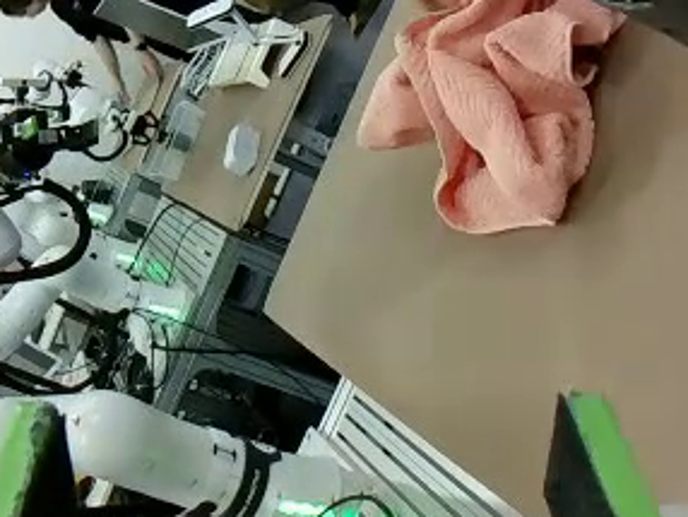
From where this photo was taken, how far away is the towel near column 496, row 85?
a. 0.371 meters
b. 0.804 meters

b. 0.804 meters

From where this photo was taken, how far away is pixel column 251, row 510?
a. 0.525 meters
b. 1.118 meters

b. 1.118 meters

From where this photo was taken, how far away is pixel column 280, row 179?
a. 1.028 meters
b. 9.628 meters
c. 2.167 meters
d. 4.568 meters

c. 2.167 meters

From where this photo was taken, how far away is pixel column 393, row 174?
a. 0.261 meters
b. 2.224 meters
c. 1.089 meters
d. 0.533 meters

c. 1.089 meters

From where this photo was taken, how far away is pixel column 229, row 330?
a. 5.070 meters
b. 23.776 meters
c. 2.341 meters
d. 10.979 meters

c. 2.341 meters

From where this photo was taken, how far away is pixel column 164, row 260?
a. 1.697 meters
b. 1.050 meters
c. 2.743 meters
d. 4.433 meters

c. 2.743 meters

